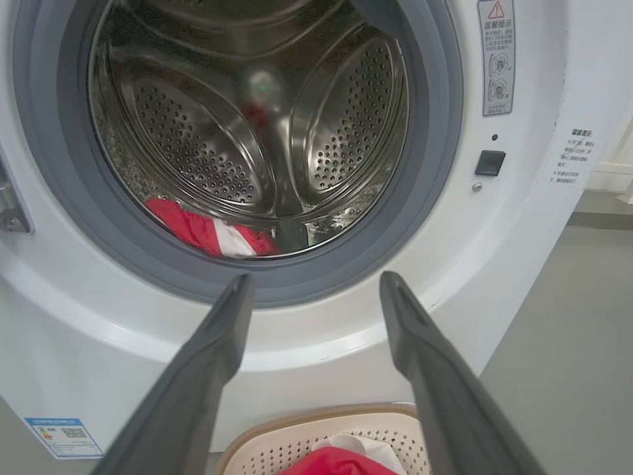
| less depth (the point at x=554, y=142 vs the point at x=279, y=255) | the point at x=554, y=142 |
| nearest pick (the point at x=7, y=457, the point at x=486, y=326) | the point at x=486, y=326 |
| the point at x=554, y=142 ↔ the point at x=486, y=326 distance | 22.3 cm |
